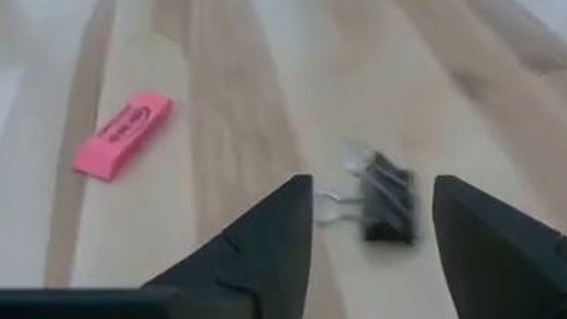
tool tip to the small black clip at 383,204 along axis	5.6 centimeters
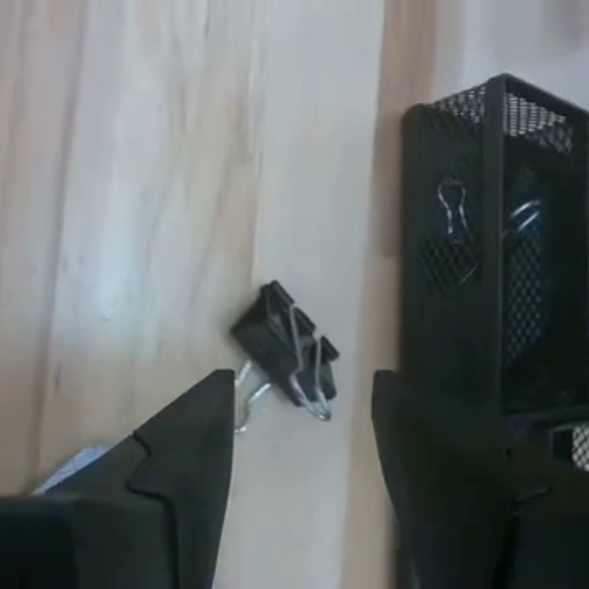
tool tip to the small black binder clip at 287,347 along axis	3.5 centimeters
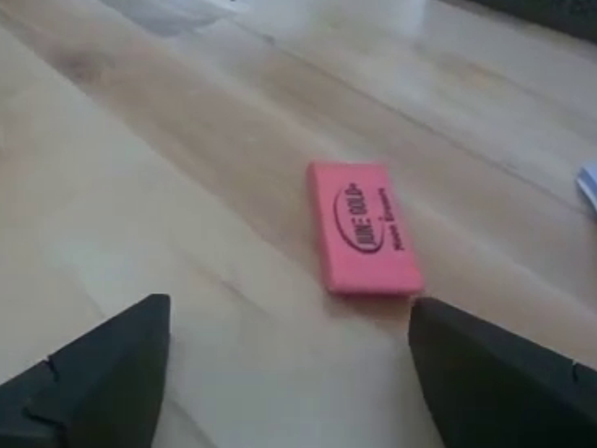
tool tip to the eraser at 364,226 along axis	1.0 centimeters
